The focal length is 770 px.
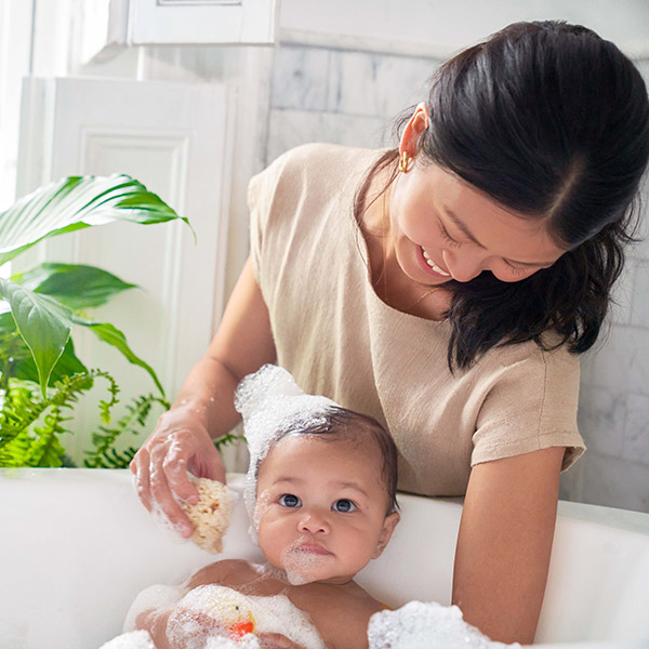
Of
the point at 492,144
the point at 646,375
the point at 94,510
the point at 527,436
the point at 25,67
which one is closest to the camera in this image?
the point at 492,144

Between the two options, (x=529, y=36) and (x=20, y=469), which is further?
(x=20, y=469)

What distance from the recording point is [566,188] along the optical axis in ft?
2.43

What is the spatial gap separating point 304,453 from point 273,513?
0.30 ft

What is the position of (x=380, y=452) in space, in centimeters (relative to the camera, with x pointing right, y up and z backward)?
(8, -18, -105)

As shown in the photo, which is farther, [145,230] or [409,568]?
[145,230]

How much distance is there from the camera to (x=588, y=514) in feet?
3.56

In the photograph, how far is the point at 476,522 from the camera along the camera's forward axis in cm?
94

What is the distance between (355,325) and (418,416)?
0.56ft

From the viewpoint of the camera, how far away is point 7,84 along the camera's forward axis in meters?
1.78

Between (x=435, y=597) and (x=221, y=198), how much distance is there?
0.89 m

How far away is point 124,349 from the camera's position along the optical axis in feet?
4.41

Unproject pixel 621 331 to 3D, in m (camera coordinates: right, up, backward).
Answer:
(0.55, -0.01, -1.43)

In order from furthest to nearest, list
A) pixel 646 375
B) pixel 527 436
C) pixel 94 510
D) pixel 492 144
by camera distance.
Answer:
pixel 646 375
pixel 94 510
pixel 527 436
pixel 492 144

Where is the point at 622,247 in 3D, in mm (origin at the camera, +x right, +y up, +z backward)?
(398, 103, -1024)

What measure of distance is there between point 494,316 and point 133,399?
2.64ft

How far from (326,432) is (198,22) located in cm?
88

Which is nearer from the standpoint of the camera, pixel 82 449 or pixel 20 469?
pixel 20 469

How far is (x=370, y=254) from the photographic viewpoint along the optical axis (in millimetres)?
1127

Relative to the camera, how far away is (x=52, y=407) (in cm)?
142

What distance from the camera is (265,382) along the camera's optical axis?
128cm

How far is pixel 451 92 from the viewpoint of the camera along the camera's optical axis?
0.79 meters

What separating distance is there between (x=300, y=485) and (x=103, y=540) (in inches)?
12.4
